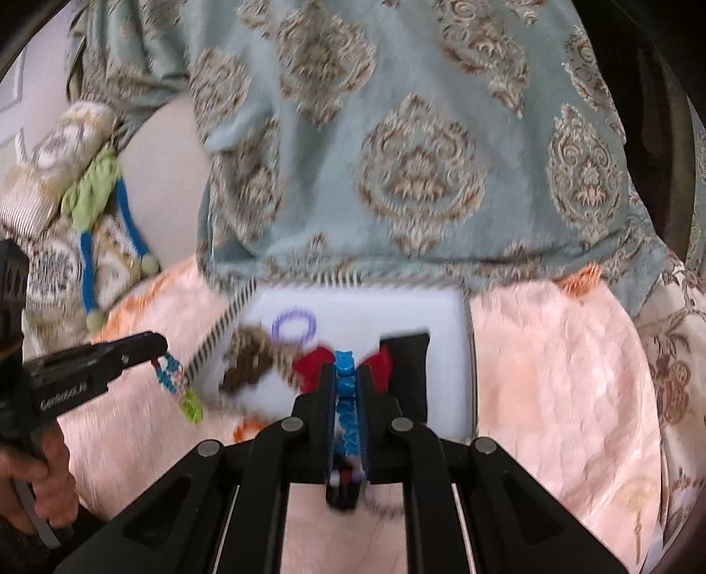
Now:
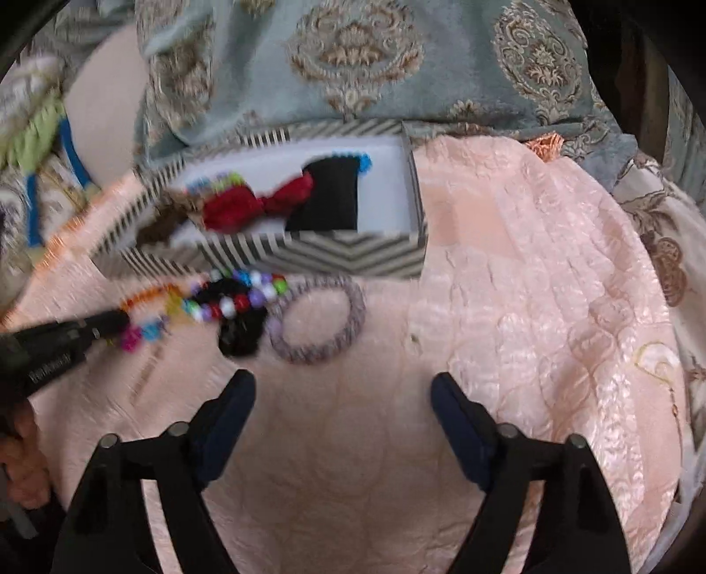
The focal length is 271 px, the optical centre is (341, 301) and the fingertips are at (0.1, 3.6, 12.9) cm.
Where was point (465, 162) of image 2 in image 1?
[514, 320]
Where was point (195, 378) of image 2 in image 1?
[308, 521]
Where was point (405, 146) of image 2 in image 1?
[467, 312]
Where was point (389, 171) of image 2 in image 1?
[451, 333]
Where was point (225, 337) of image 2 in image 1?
[332, 497]
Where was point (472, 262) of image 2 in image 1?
[505, 440]
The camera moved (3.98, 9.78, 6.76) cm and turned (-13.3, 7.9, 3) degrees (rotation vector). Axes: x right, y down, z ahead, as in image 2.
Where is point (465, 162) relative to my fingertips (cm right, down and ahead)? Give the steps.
Same point in image 1: (514, 320)
Lens distortion: too large to triangulate
Depth: about 25.2 cm
Right of the camera: about 14.1 cm
Down from the camera: about -15.7 cm
From the fingertips = (right, down, depth) - fingertips = (14.1, -15.7, 25.2) - (0.1, 3.6, 12.9) = (14.0, -19.3, 12.3) cm
Between the fingers? no
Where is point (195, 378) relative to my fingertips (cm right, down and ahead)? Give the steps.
Same point in image 1: (308, 521)
Lens distortion: too large to triangulate
Depth: about 13.6 cm
Right of the camera: about -8.4 cm
Down from the camera: about 4.5 cm
From the fingertips = (right, down, depth) - fingertips = (-8.4, 4.5, 13.6) - (0.1, 3.6, 12.9) = (-8.5, 0.9, 0.7) cm
Between the fingers? no
